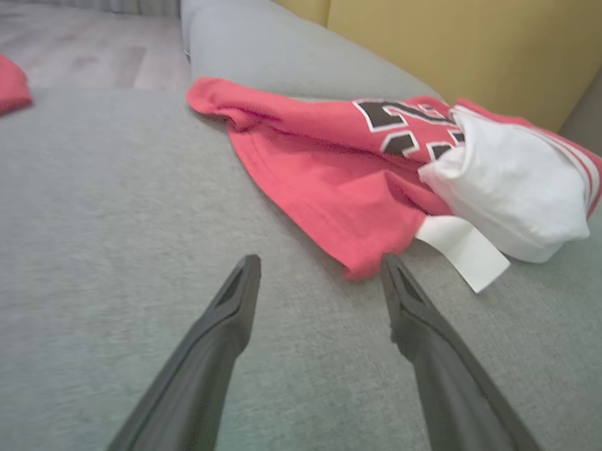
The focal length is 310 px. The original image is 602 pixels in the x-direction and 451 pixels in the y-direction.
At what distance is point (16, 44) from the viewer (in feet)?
5.576

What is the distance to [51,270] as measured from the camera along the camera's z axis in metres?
0.144

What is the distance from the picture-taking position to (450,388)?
0.057m

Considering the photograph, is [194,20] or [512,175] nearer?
[512,175]

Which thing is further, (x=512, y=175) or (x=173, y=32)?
(x=173, y=32)

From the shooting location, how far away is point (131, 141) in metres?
0.238

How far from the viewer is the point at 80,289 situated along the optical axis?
0.139 meters

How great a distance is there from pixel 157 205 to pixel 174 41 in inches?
101.59

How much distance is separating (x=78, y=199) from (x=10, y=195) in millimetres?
36

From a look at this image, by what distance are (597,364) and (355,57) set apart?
78.4 cm

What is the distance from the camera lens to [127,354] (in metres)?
0.122

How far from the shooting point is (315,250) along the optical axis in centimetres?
17.7

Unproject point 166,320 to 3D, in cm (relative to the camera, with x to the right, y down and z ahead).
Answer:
(-5.9, 4.2, 13.5)

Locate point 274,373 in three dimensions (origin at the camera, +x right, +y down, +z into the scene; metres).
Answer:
(-0.011, 0.062, 0.126)

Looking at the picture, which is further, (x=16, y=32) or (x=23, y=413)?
(x=16, y=32)

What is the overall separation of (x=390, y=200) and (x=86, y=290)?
16.0 centimetres

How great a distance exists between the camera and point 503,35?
0.645 metres
